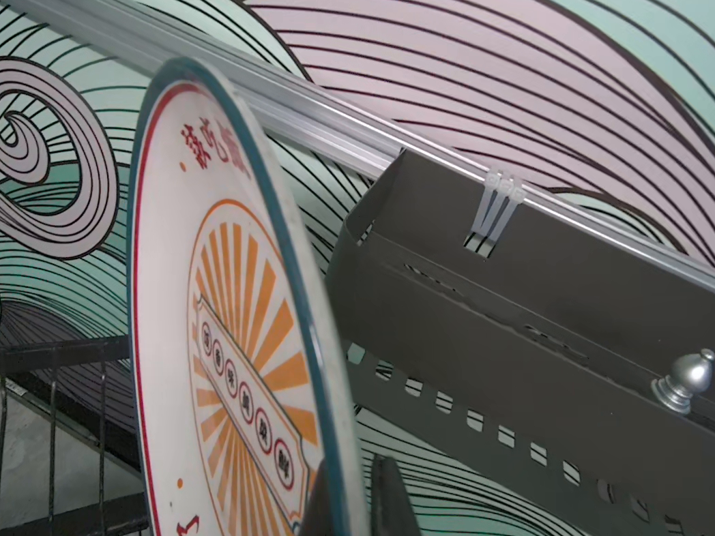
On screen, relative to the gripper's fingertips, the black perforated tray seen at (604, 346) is higher.
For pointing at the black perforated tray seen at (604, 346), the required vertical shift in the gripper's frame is down.
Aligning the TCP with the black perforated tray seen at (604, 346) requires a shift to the right.
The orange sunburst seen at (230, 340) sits 8.0 centimeters from the gripper's fingertips.
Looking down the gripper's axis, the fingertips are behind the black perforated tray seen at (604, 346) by 14.5 centimeters.
